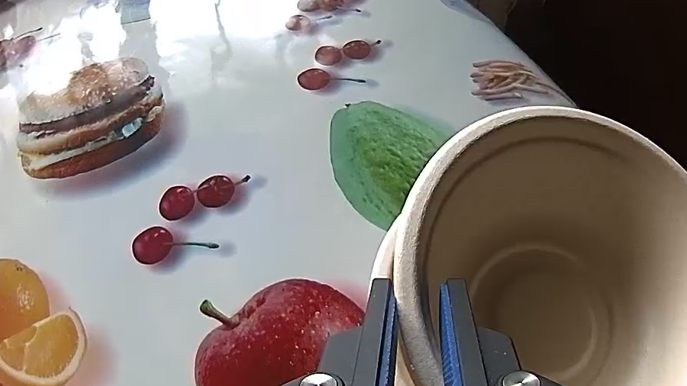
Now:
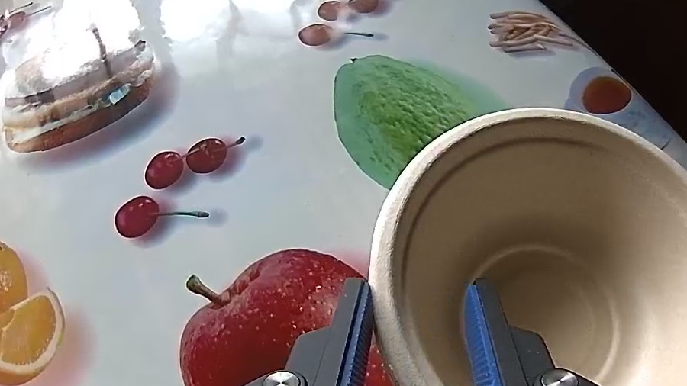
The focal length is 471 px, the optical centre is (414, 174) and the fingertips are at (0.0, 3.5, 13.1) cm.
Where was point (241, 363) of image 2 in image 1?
[250, 379]
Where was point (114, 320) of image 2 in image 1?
[132, 339]
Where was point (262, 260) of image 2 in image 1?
[268, 288]
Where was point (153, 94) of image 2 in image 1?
[164, 130]
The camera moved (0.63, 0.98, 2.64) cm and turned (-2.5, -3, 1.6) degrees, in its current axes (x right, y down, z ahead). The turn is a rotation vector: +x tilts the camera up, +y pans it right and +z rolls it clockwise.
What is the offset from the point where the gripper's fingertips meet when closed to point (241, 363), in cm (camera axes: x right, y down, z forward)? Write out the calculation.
Match in image 1: (250, 379)
Lens distortion: noticeable, but triangulation still works here
With the camera's turn undone = (250, 379) rotated by (2.5, 3, -1.6) degrees = (285, 356)
Shift in x = 285 - 241 = 44 px
Pixels from centre = 285 - 414 = -129 px
Depth = (focal length * move right - pixels from centre * move ahead) / shift = (471 * 0.63 - (-129) * 2.64) / 44 = (296.73 - (-340.56)) / 44 = 637.29 / 44 = 14.5 cm
Right of the camera ~ -5.9 cm
Down from the camera ~ 6.5 cm
From the fingertips = (right, down, depth) - fingertips = (-5.9, 6.5, 14.5) - (0.0, 3.5, 13.1) = (-5.9, 3.0, 1.4) cm
Between the fingers? no
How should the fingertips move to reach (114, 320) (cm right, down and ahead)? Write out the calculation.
Match in image 1: (132, 339)
Lens distortion: too large to triangulate
Depth by eye ~ 14.6 cm
Right of the camera ~ -11.4 cm
Down from the camera ~ 5.5 cm
From the fingertips = (right, down, depth) - fingertips = (-11.4, 5.5, 14.6) - (0.0, 3.5, 13.1) = (-11.4, 2.0, 1.5) cm
Between the fingers? no
